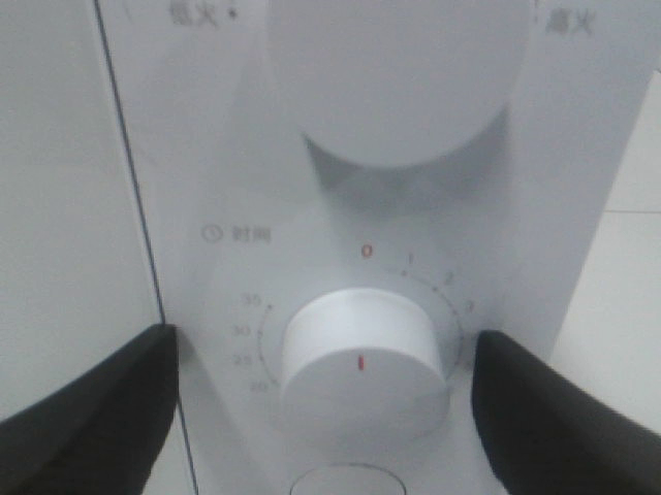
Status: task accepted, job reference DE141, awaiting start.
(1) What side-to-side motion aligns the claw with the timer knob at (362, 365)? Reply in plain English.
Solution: To be in line with the timer knob at (362, 365), the fingertips should slide 0.2 in right.
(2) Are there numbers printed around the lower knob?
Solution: Yes, there are.
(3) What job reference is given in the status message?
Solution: DE141
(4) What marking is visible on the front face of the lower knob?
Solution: The front face of the lower knob bears a short, vertical red line.
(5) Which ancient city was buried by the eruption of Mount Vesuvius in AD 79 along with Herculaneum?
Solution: Pompeii
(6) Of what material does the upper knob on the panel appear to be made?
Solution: Apparently plastic
